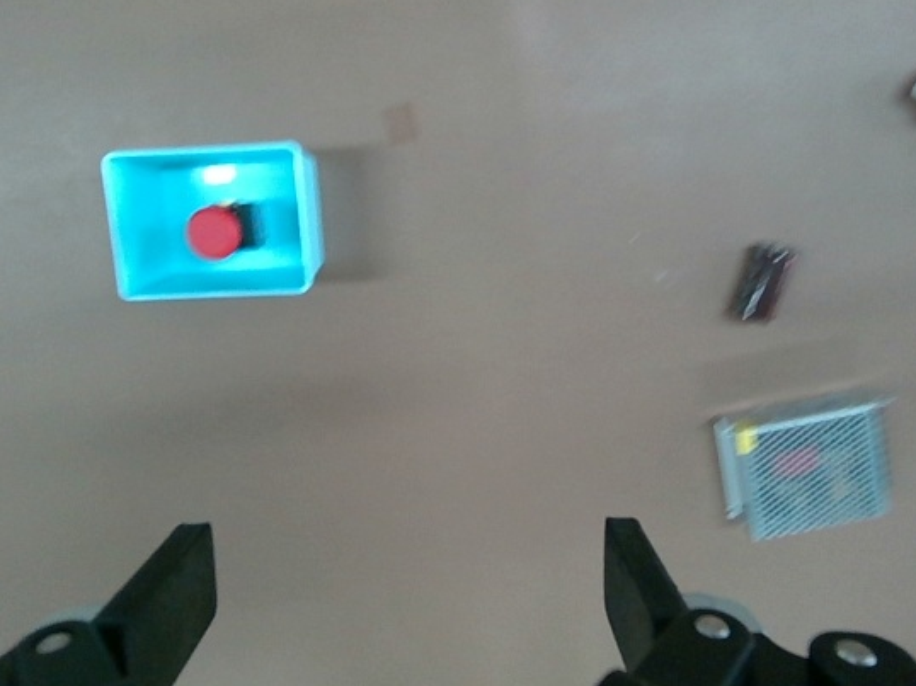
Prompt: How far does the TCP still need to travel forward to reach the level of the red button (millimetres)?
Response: 316 mm.

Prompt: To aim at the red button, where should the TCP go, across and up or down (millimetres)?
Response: Left: 163 mm; up: 76 mm.

